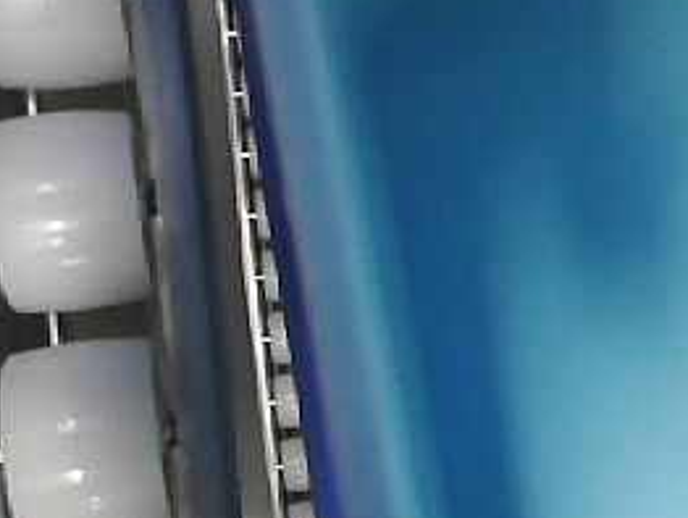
Query: Where along the depth axis is the point at (172, 469), counting from the camera? (in cm)
Result: About 22.0 centimetres
Query: What's the depth of the point at (508, 382) in this frame? (in cm)
Result: About 21.3 centimetres
Query: Estimate depth: the point at (529, 443). (in cm)
Result: About 21.2 centimetres
Query: Estimate, in the real 3D scene, the distance from the point at (172, 469) to the point at (106, 3). (in cm)
Result: About 8.2 centimetres
Query: How far off is the point at (106, 3) from whoever took this picture? (in cm)
Result: About 23.5 centimetres
Query: For this image, is the point at (51, 72) less than 12 centimetres away from the camera? Reply YES or NO.
Result: NO
Query: Give the depth of the point at (628, 40) relative to the camera. (in cm)
Result: About 22.0 centimetres
Query: How far away from the viewer does the point at (668, 414) sit? (in cm)
Result: About 20.9 centimetres
